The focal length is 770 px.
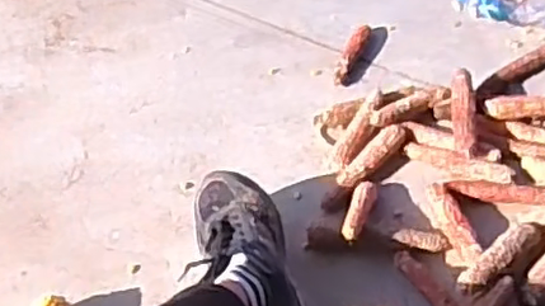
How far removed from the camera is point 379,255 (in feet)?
3.221

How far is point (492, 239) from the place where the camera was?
101.5cm

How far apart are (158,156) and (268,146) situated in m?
0.161

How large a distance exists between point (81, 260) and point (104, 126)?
0.245 m

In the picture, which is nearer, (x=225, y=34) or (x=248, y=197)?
(x=248, y=197)

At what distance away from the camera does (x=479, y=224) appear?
1.037 metres

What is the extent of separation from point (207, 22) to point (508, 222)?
60.3 centimetres

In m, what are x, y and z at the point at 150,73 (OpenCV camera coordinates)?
(-0.199, -0.130, 1.237)

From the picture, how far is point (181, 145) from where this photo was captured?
3.683 feet

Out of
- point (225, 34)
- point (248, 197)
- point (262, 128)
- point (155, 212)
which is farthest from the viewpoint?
point (225, 34)

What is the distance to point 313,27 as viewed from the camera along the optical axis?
1.331 meters

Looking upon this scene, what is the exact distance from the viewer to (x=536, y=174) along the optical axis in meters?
1.090

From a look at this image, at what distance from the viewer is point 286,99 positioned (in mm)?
1194

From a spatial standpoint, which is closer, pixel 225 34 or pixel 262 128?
pixel 262 128

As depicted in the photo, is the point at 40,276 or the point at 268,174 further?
the point at 268,174

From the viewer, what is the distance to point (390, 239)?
991 millimetres

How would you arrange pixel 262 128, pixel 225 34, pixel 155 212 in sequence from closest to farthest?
1. pixel 155 212
2. pixel 262 128
3. pixel 225 34

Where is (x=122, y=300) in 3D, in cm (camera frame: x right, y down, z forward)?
(-18.4, 18.0, 94.4)

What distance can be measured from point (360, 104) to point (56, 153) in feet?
1.472

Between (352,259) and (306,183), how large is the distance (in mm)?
134

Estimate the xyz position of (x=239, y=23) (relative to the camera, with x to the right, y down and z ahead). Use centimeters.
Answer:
(-5.8, -22.7, 133.8)

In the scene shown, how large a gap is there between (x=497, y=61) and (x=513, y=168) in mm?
237

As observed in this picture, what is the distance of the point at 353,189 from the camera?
104.5 centimetres
